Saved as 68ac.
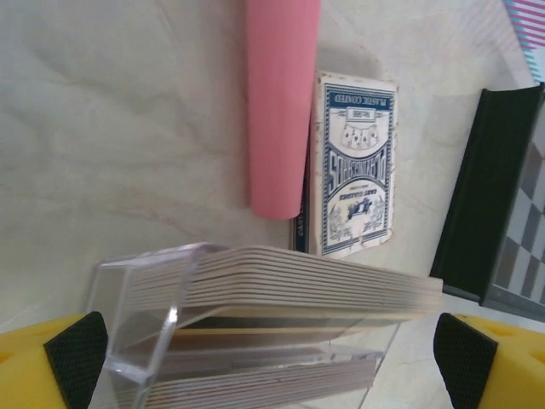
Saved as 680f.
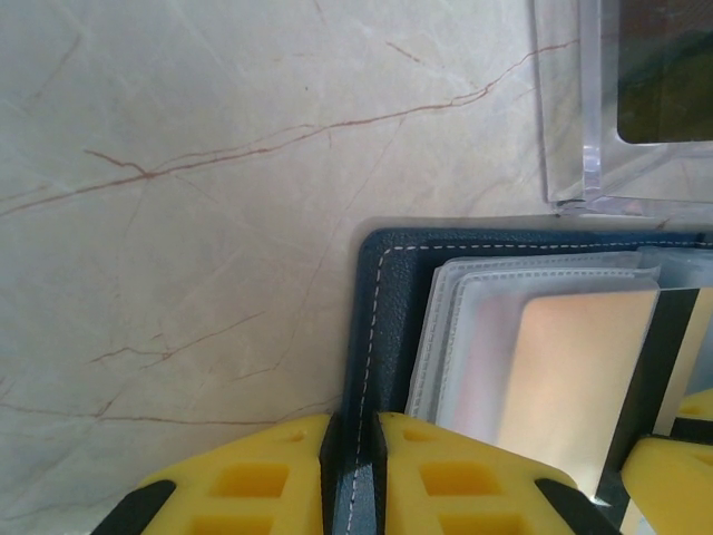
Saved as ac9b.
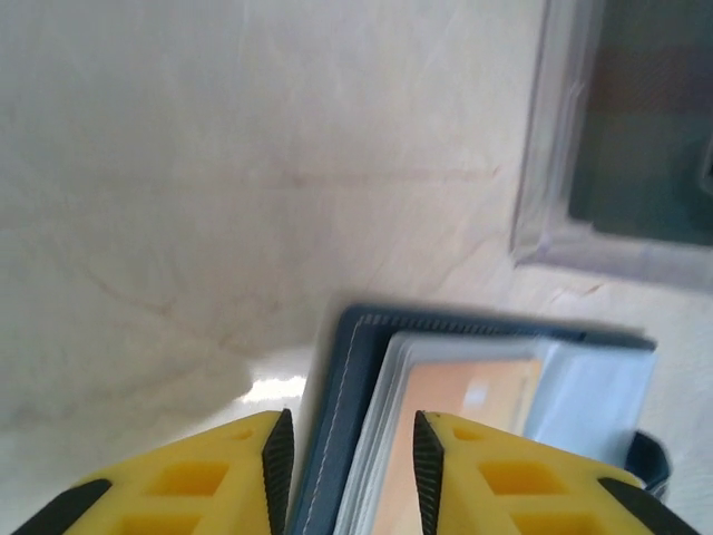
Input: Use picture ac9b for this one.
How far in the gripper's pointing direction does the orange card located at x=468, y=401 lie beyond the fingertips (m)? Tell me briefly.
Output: Close to 0.028 metres.
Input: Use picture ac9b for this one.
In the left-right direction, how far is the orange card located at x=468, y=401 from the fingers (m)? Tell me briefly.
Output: That's 0.033 metres to the right.
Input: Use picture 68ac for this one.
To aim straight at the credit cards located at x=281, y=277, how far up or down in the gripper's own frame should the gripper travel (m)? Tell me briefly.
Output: Estimate: 0.028 metres up.
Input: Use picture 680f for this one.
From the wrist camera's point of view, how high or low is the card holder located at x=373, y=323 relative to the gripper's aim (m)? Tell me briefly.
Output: Around 0.026 metres up, I think.
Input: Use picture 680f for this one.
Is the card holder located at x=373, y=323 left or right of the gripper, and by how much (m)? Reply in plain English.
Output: 0.004 metres to the right to line up with the card holder located at x=373, y=323.
